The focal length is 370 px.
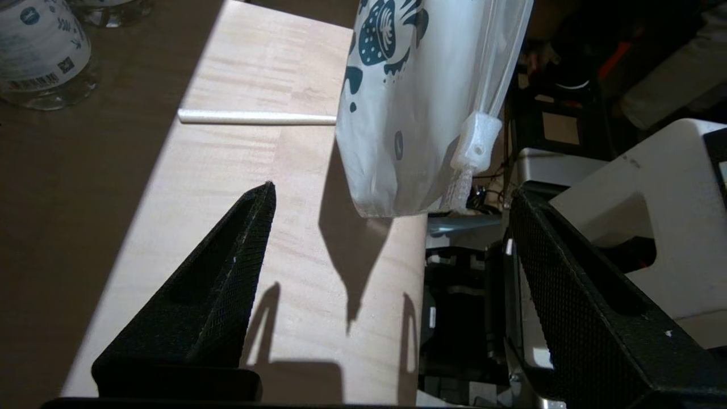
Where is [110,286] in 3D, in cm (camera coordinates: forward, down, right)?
(22.6, 4.3, -15.3)

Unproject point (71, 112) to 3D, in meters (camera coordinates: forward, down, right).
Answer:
(0.264, -0.074, -0.208)

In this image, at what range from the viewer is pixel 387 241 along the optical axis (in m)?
0.273

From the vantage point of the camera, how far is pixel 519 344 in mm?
428

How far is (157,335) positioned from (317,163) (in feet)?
0.750

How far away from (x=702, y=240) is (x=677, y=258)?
0.067 feet

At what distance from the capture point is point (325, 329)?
24.1 centimetres

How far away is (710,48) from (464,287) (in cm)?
101.3

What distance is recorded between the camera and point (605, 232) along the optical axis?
1.188 feet

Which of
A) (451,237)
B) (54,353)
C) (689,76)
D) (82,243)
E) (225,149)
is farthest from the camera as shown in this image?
(689,76)

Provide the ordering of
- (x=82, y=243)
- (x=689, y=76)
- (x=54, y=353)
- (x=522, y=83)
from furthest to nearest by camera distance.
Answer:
(x=689, y=76) → (x=522, y=83) → (x=82, y=243) → (x=54, y=353)

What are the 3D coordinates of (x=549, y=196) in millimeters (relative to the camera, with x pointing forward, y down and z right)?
(489, -25, 250)

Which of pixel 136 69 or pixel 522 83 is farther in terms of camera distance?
pixel 522 83

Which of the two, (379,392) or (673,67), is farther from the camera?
(673,67)

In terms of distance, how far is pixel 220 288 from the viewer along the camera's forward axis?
76mm

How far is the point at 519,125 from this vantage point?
52.5 cm

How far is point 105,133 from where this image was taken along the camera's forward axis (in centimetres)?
26.3

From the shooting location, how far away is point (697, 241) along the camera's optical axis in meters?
0.238

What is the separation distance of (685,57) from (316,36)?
1.328 metres

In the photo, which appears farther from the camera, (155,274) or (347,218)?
(347,218)

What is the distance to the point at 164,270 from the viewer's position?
235 mm

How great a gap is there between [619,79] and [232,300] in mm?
1786
